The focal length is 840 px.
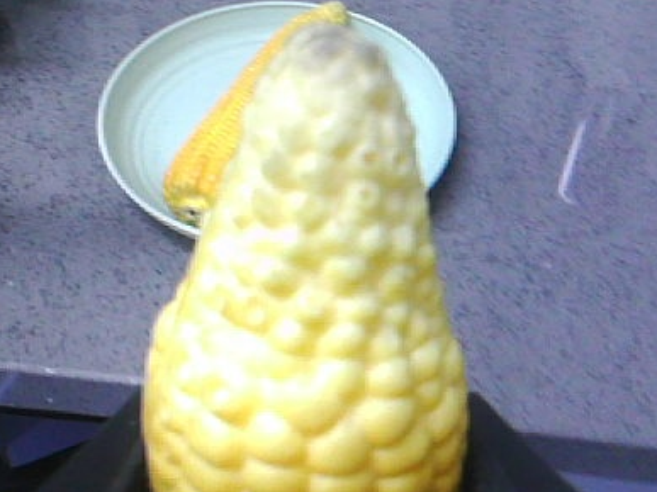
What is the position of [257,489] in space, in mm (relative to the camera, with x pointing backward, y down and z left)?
(-87, 25, 7)

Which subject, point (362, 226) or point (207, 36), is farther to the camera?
point (207, 36)

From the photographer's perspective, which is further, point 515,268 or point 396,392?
point 515,268

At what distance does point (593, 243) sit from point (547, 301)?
47 millimetres

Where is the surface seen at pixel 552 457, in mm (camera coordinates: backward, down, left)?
(-396, 99, -104)

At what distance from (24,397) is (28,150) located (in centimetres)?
14.6

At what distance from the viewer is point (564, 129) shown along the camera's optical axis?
0.494m

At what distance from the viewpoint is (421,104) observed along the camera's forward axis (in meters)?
0.483

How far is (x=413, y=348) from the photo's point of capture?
0.298 feet

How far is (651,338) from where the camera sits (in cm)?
40.7

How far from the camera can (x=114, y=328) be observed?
0.405m

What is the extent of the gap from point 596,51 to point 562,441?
27.0 cm

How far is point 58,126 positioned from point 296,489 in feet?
1.441

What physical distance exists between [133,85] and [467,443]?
42.2 centimetres

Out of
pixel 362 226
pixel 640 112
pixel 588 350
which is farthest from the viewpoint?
pixel 640 112

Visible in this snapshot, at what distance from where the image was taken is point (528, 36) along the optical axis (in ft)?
1.792

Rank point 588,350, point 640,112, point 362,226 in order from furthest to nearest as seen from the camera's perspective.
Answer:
point 640,112
point 588,350
point 362,226

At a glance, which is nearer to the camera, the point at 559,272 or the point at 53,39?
the point at 559,272

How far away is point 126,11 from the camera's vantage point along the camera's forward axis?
55.5 cm

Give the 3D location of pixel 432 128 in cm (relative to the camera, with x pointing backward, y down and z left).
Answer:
(-46.6, -6.5, -5.7)

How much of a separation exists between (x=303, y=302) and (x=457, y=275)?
0.347 metres

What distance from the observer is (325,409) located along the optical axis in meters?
0.086

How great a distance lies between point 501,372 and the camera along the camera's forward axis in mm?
394
